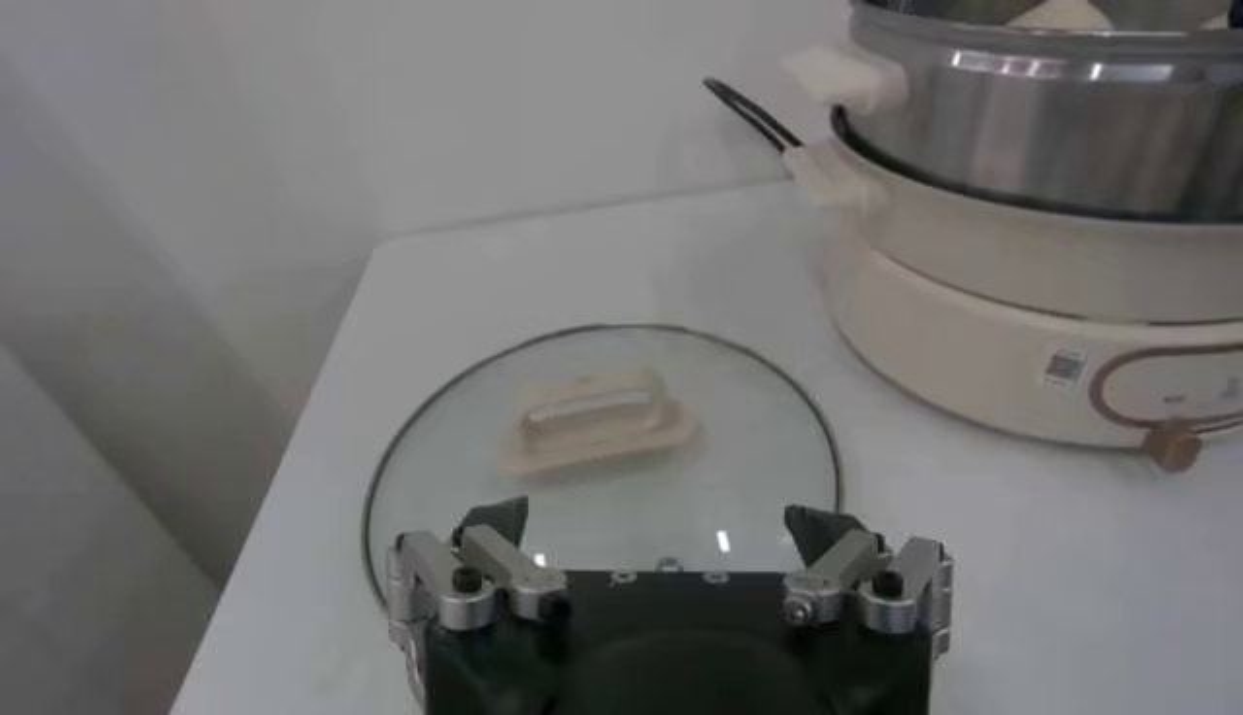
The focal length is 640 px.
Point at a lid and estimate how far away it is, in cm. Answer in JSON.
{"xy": [657, 440], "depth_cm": 35.8}
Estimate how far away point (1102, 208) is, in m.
0.280
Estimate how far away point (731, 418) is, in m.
0.396
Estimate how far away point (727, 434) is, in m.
0.385
